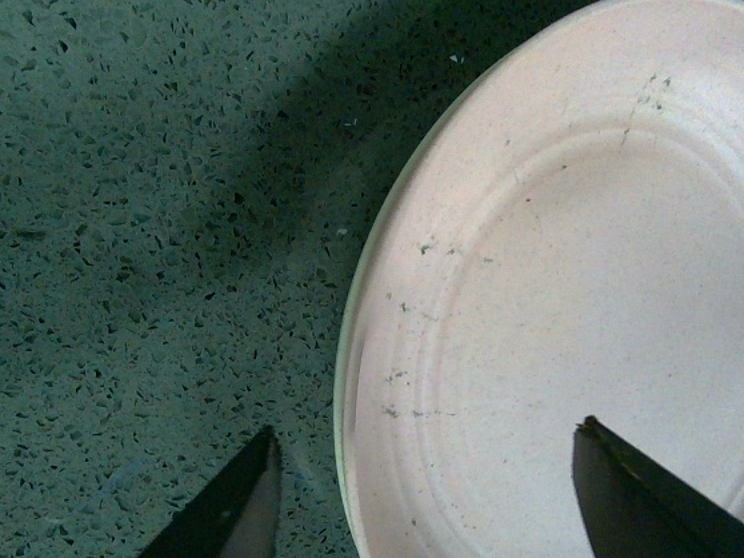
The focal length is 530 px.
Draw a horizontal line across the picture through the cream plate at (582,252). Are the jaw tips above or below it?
Below.
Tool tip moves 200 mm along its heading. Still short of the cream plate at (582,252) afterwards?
No.
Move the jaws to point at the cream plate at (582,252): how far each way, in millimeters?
61 to the right, 3 up
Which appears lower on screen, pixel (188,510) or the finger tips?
Pixel (188,510).
